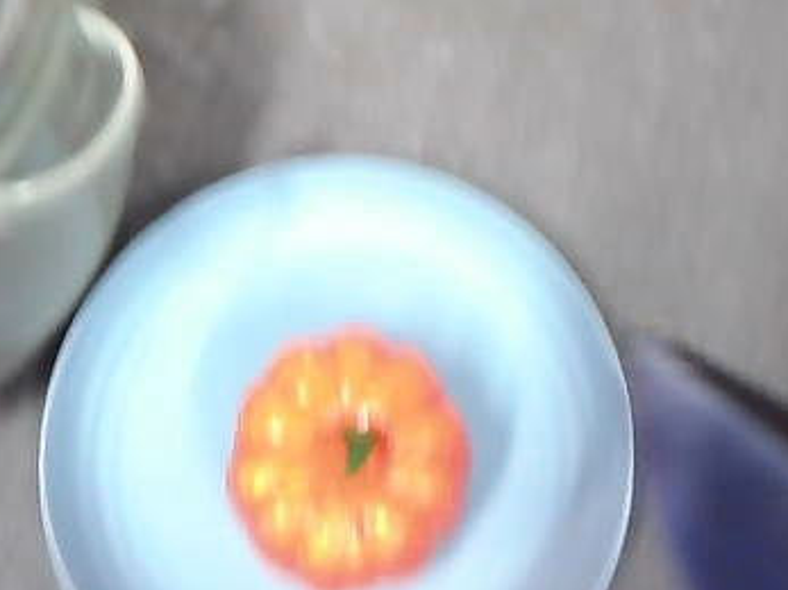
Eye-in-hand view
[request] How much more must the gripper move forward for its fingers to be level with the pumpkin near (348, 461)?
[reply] 5.4 inches
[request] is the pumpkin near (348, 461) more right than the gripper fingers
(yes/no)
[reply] yes
